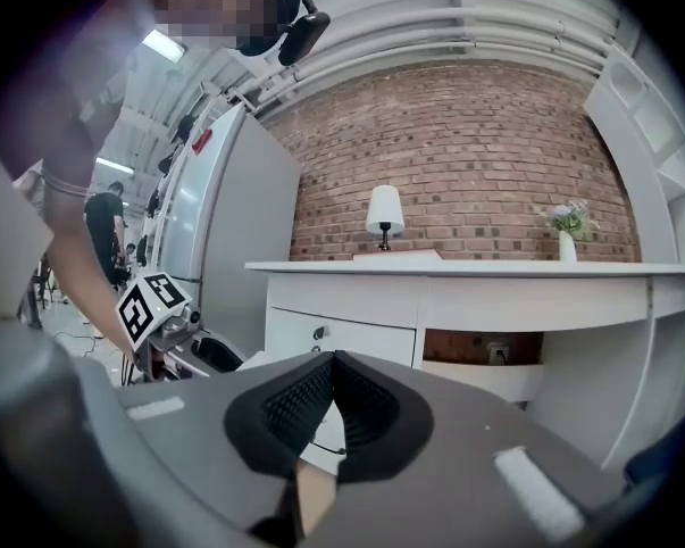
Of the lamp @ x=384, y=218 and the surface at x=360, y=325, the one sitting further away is the lamp @ x=384, y=218.
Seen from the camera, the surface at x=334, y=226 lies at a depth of 0.95 meters.
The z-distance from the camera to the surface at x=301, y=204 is 1.07 meters.
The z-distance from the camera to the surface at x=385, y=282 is 0.26 meters.
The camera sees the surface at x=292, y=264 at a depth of 0.27 meters.
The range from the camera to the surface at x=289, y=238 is 0.98 meters.
